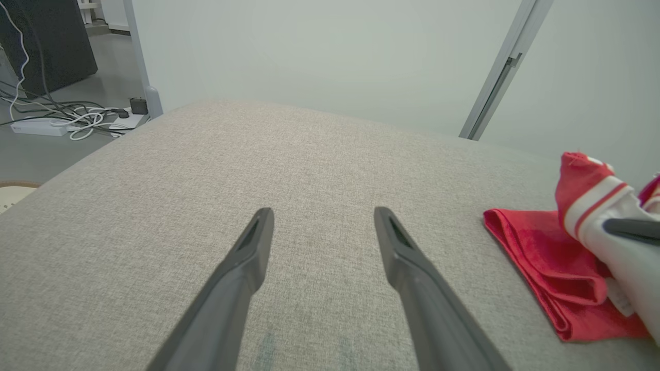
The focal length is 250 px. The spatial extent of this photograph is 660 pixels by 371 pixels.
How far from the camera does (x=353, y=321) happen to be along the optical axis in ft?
0.555

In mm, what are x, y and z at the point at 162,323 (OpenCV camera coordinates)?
(-104, 80, 156)

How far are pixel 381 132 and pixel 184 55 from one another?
68.0 centimetres

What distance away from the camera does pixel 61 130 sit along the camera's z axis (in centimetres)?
97.6

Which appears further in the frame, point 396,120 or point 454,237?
point 396,120

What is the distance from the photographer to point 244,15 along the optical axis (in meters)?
0.654

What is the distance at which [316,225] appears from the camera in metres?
0.224

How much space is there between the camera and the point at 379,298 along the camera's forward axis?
0.183 metres

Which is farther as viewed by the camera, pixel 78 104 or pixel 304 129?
pixel 78 104

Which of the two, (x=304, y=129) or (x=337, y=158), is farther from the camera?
(x=304, y=129)

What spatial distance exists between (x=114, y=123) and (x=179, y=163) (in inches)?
44.31

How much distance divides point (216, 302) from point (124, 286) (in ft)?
0.509

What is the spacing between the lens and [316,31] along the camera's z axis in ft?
2.155

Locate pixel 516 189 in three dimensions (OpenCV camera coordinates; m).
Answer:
(0.238, -0.009, 0.315)

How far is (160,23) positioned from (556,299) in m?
0.996

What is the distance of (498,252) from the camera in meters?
0.227

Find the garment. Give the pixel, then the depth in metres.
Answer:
(537,257), 0.208 metres

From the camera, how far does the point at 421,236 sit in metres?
0.230
